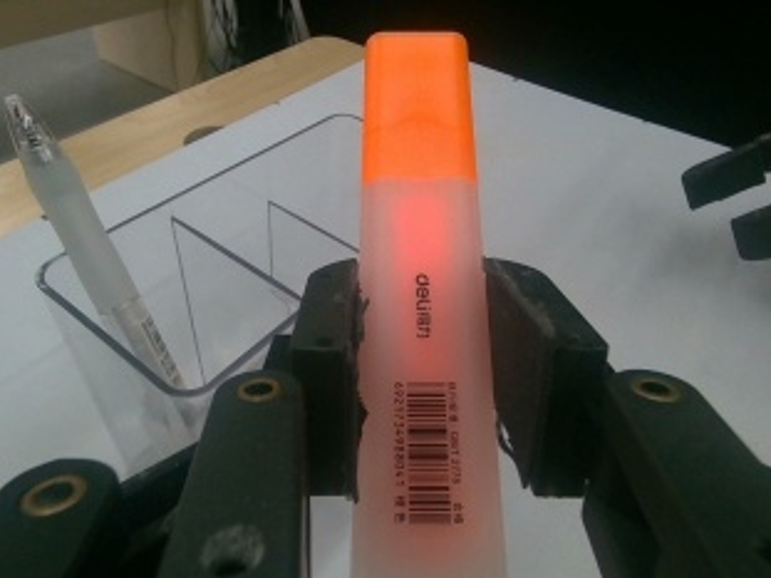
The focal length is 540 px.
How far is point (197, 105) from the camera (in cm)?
46.8
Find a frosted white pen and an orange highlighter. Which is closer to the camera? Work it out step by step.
Frosted white pen: pixel (55, 179), depth ~ 13.0 cm
Orange highlighter: pixel (427, 517), depth ~ 8.1 cm
Compare the depths: 8.1 < 13.0
Closer to the camera: orange highlighter
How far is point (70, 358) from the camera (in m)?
0.240
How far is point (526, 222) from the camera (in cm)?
35.4
